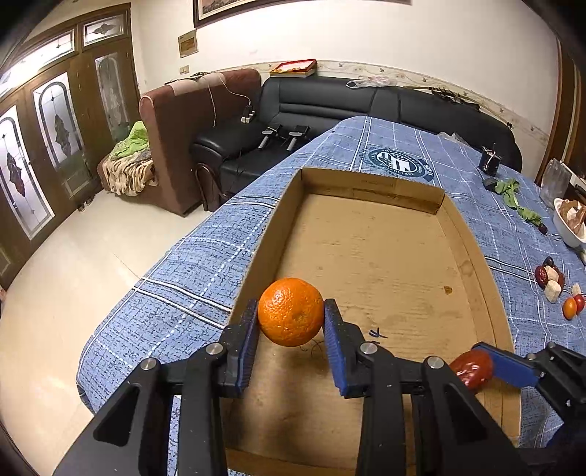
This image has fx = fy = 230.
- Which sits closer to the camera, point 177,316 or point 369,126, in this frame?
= point 177,316
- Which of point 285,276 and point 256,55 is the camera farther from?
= point 256,55
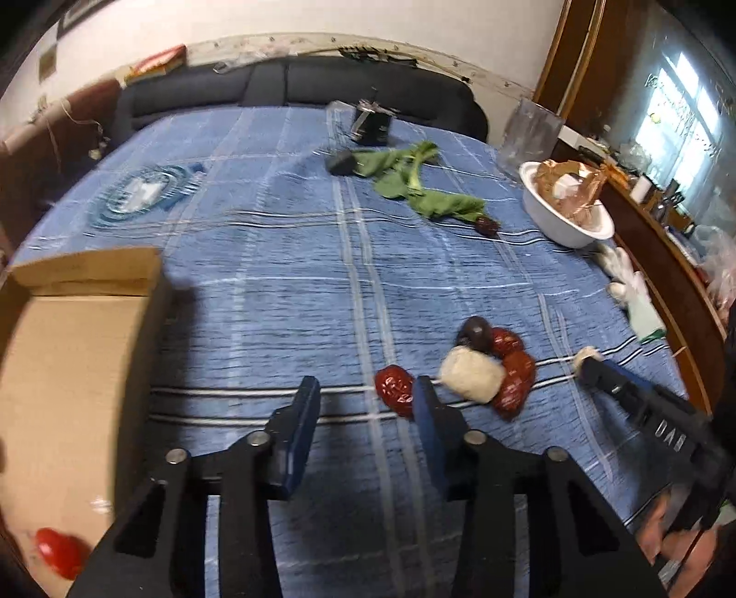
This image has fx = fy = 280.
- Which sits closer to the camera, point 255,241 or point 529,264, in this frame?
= point 255,241
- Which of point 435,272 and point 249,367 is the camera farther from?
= point 435,272
